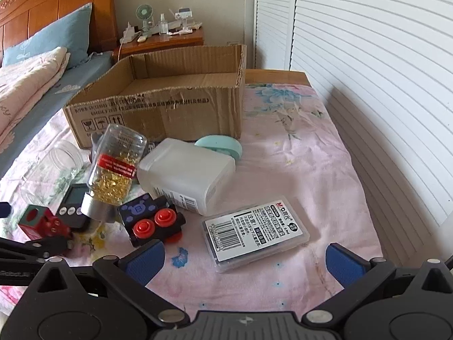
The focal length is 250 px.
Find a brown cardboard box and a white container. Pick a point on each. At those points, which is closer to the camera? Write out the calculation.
Brown cardboard box: at (186, 93), depth ≈ 27.1 cm
White container: at (193, 175), depth ≈ 22.5 cm
Depths: 22.5 < 27.1
Closer: white container
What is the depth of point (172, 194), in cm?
23.0
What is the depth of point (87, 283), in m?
0.075
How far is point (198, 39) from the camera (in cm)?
106.2
